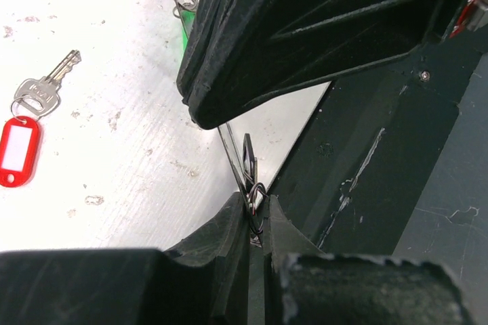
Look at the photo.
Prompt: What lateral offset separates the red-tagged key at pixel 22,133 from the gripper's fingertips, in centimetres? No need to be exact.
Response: 16 centimetres left

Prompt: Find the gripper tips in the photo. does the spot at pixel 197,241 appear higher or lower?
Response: lower

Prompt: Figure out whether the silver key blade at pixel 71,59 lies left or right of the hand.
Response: left

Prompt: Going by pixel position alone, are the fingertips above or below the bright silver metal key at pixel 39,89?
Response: below

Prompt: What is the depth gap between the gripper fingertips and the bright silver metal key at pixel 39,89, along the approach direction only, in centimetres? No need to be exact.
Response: 9 centimetres

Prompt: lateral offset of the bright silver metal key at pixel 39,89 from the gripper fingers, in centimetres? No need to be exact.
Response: 15 centimetres left

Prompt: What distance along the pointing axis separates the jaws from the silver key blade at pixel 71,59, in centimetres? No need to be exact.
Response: 11 centimetres

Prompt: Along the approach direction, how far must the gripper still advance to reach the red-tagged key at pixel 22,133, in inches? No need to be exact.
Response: 2 inches

